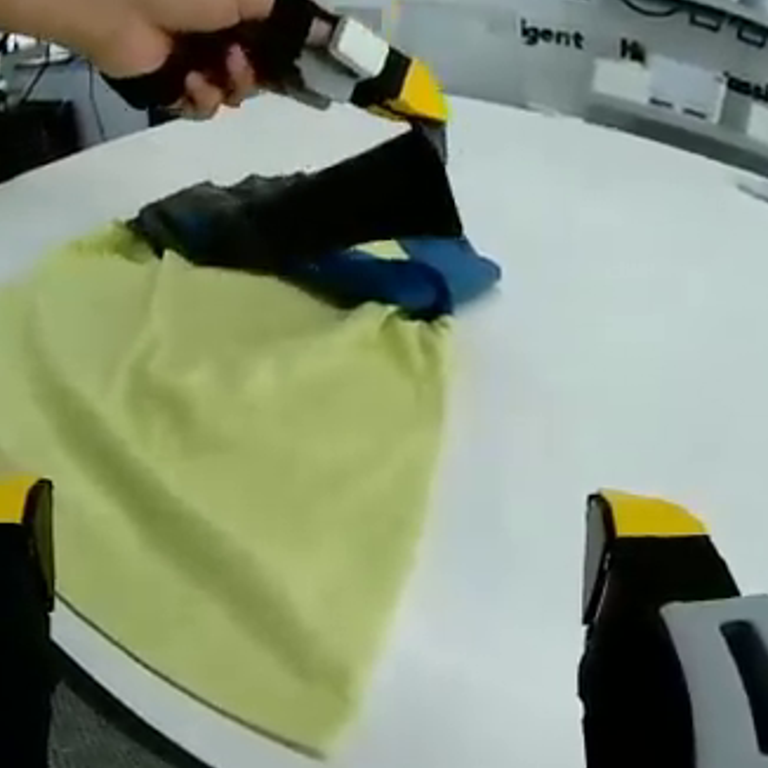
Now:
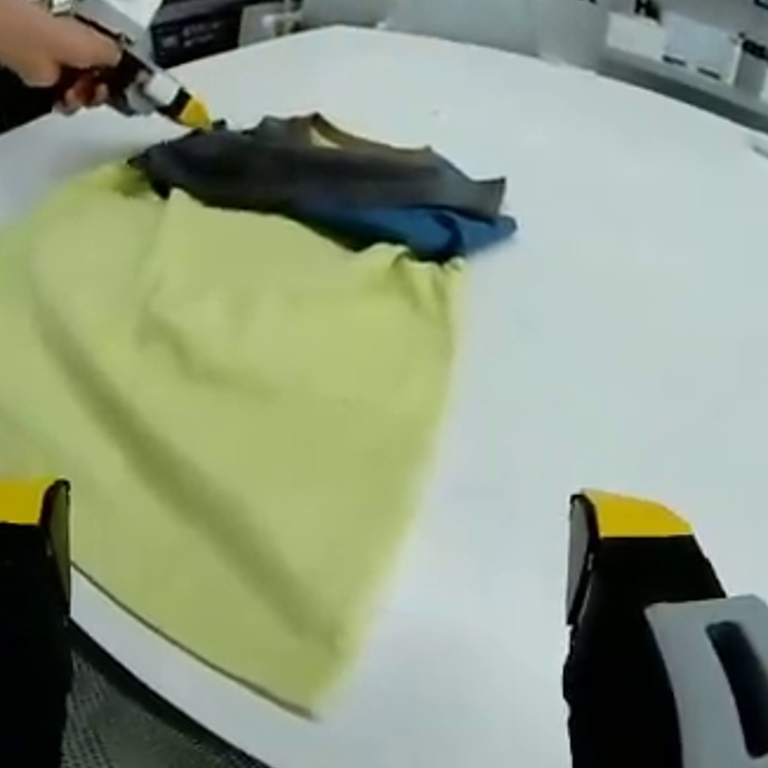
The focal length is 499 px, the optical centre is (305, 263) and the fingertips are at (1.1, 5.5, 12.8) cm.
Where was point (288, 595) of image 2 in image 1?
[294, 644]
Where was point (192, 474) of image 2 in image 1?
[193, 528]
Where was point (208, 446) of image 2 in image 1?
[208, 501]
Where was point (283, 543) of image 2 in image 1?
[287, 593]
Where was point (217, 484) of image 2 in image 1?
[220, 537]
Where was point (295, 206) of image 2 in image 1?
[284, 265]
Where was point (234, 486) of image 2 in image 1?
[236, 539]
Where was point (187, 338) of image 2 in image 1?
[184, 396]
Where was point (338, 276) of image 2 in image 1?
[328, 337]
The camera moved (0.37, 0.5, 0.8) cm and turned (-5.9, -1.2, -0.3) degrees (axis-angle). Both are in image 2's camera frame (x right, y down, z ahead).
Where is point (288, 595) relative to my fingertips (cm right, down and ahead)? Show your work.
Match in image 1: (294, 644)
Lens distortion: too large to triangulate
Depth by eye ≈ 14.9 cm
Right of the camera ≈ -0.6 cm
Down from the camera ≈ 11.8 cm
From the fingertips = (right, down, depth) - fingertips = (-0.6, 11.8, 14.9) - (1.1, 5.5, 12.8) = (-1.7, 6.3, 2.1) cm
Between the fingers? no
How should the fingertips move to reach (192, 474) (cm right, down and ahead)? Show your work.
Match in image 1: (193, 528)
Lens distortion: too large to triangulate
Depth by eye ≈ 18.9 cm
Right of the camera ≈ -4.7 cm
Down from the camera ≈ 8.7 cm
From the fingertips = (right, down, depth) - fingertips = (-4.7, 8.7, 18.9) - (1.1, 5.5, 12.8) = (-5.8, 3.2, 6.1) cm
Between the fingers? no
